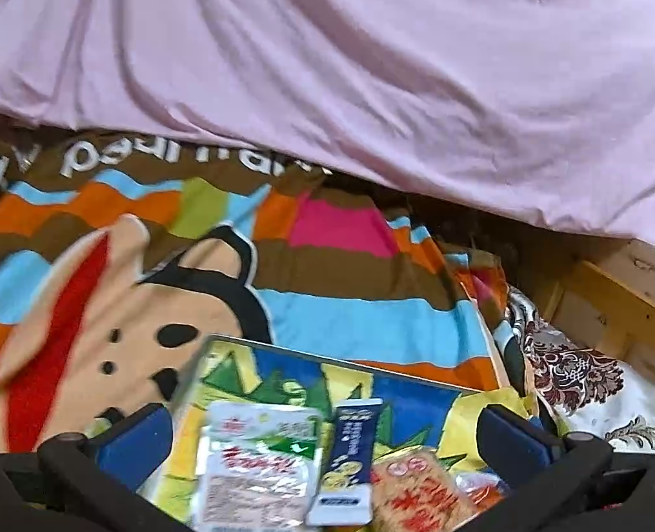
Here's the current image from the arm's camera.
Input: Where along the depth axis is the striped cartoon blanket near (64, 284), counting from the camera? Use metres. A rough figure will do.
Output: 0.41m.
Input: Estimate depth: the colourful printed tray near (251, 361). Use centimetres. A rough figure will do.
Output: 47cm.
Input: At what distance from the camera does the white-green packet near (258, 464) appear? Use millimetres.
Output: 356mm.
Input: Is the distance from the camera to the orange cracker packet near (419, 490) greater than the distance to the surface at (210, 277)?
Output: No.
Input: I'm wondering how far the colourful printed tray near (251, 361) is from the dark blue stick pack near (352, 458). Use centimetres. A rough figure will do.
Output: 15cm.
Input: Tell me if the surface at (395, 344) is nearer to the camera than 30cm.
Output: No.
